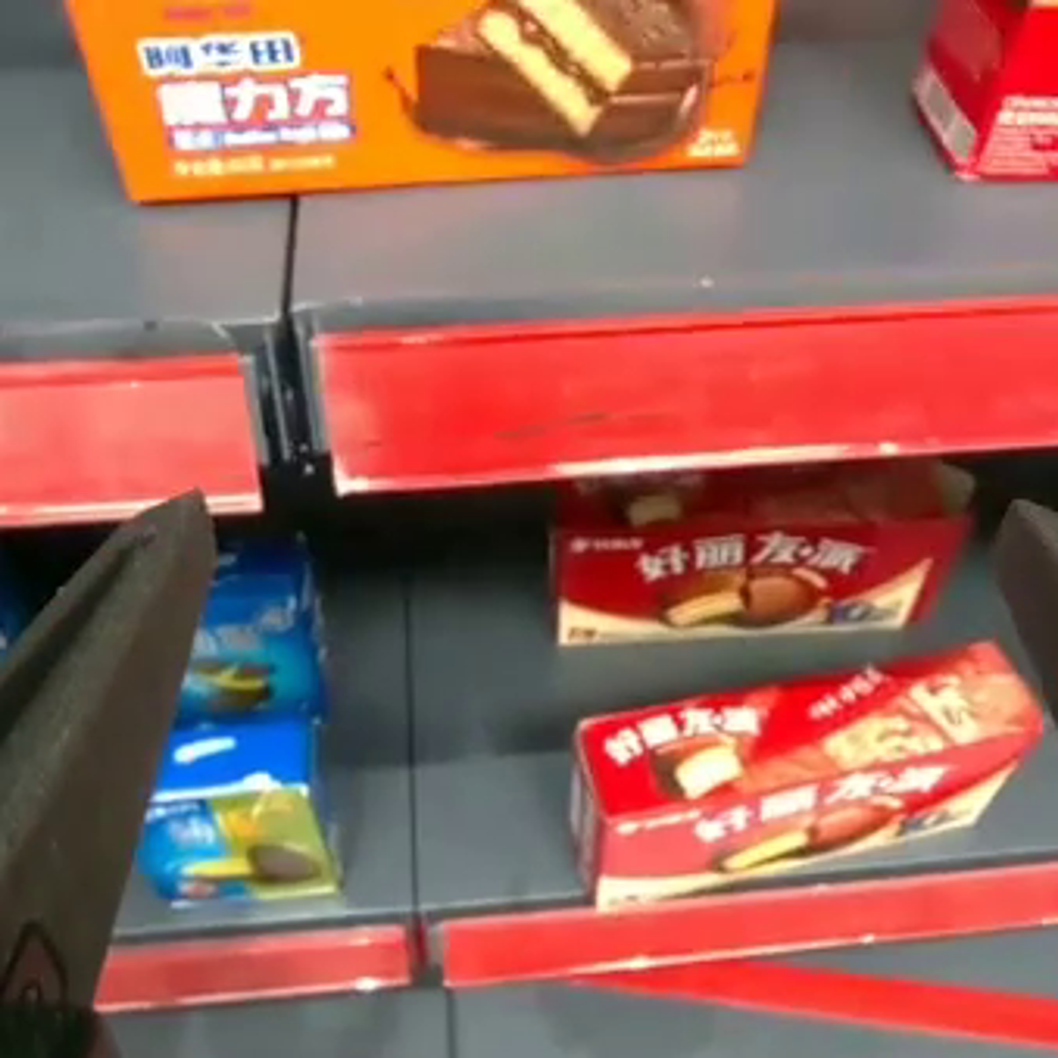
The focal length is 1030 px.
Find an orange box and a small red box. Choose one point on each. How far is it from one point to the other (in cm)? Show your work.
Orange box: at (269, 95), depth ≈ 26.3 cm
Small red box: at (747, 781), depth ≈ 49.9 cm
Gap in the image plane ≈ 28.3 cm
Depth gap = 49.9 - 26.3 = 23.6 cm
Straight-line distance = sqrt(gap in the image plane^2 + depth gap^2) = sqrt(28.3^2 + 23.6^2) = 36.8 cm
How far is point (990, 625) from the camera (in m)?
0.68
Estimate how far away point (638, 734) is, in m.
0.51
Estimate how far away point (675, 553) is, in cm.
61.1
